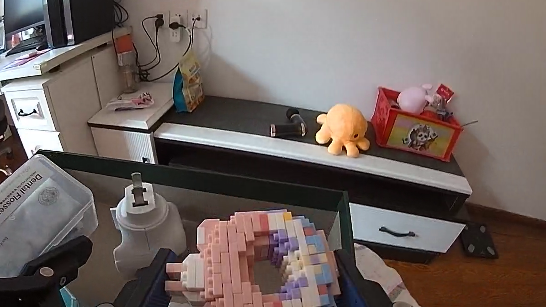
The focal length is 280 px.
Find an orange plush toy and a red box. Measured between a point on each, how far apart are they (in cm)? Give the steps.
Orange plush toy: pixel (345, 125), depth ≈ 86.3 cm
Red box: pixel (398, 129), depth ≈ 90.3 cm
Offset across the image ≈ 22.6 cm
Depth offset = 90.3 − 86.3 = 4.0 cm
Total distance = √(offset across the image² + depth offset²) = √(22.6² + 4.0²) = 23.0 cm
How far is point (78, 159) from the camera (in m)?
0.217
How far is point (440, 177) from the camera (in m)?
0.840
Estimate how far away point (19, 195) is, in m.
0.119
